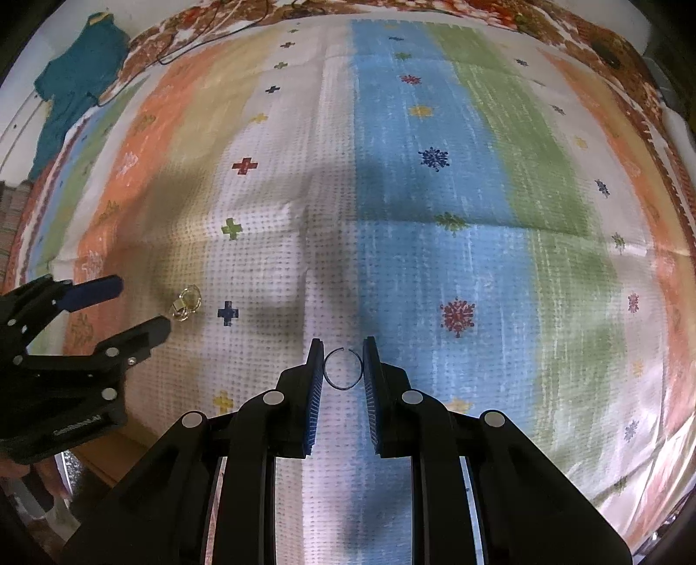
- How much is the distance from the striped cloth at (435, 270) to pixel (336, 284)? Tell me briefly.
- Close to 57 millimeters.
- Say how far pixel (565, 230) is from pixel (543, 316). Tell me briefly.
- ~74 millimeters
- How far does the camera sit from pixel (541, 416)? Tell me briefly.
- It's roughly 122 millimeters from the lens.
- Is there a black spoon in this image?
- no
